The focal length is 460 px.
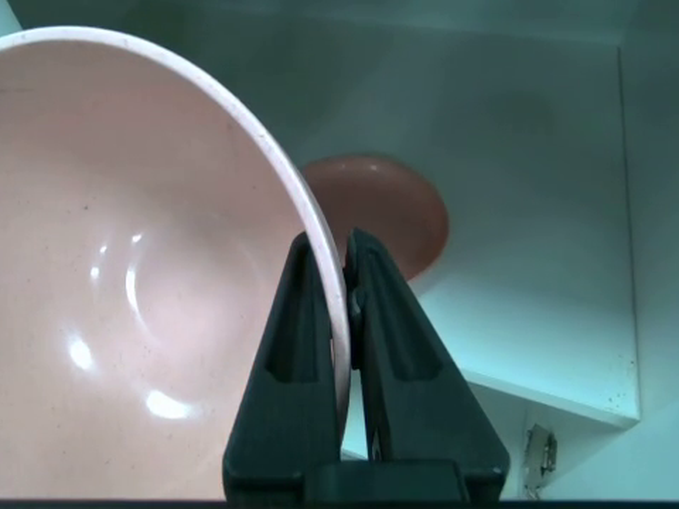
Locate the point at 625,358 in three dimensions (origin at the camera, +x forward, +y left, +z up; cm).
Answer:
(33.0, -19.7, -7.2)

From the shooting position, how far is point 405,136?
1.611ft

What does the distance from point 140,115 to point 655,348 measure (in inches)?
13.29

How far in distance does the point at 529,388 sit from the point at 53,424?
0.941 ft

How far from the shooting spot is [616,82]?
1.750 feet

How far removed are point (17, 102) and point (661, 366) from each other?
360 mm

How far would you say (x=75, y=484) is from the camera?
0.141 m

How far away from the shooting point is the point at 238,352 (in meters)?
0.156

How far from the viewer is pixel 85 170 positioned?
0.149m

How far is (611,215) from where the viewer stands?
16.01 inches

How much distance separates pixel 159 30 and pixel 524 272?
605mm

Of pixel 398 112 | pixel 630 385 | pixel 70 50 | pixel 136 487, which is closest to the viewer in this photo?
pixel 70 50

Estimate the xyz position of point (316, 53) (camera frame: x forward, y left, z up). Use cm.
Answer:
(59.6, 3.0, 26.1)

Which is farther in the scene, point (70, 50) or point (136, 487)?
point (136, 487)

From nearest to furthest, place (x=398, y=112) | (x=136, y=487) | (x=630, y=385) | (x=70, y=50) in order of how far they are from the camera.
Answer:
(x=70, y=50), (x=136, y=487), (x=630, y=385), (x=398, y=112)

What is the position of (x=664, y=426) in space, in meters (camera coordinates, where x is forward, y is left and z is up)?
(0.285, -0.192, -0.102)

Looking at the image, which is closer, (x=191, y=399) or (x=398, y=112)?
(x=191, y=399)

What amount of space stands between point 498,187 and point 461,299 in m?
0.132

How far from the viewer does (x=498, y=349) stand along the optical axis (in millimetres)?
339

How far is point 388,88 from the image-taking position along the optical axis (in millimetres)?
545

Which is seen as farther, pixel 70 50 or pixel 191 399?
pixel 191 399

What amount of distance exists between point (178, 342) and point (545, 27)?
647 mm

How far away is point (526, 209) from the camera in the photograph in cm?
41.6
